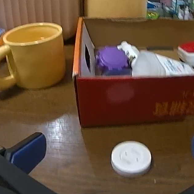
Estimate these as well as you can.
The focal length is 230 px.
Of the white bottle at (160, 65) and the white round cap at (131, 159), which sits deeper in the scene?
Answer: the white bottle
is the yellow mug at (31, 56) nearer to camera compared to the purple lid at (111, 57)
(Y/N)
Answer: Y
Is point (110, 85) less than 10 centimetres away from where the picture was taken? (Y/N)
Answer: N
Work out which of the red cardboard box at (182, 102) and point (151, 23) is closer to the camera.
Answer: the red cardboard box at (182, 102)
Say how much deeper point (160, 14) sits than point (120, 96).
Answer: 230.3 centimetres
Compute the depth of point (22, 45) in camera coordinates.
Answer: 30.7 centimetres
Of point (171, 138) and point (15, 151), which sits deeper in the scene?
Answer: point (171, 138)
